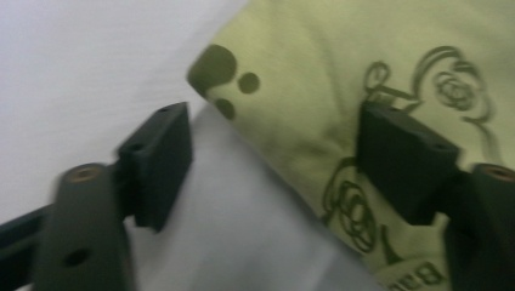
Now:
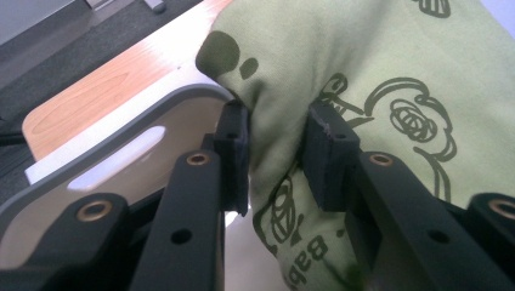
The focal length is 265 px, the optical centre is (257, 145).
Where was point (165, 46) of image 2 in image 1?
out of view
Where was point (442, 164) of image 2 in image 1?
moved
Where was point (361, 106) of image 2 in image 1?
moved
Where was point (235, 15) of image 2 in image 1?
moved
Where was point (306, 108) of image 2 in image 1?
moved
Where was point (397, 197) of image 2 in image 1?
on the gripper
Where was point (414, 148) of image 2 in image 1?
moved
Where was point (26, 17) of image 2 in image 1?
out of view
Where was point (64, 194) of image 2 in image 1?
out of view
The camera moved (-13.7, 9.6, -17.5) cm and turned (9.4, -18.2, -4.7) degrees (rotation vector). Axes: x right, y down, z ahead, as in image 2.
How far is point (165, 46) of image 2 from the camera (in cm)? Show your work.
Same point in image 1: out of view, so can't triangulate
Depth by eye: about 35.8 cm
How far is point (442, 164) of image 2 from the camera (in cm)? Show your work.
Same point in image 1: it moved, so can't triangulate
Depth by eye: about 9.8 cm
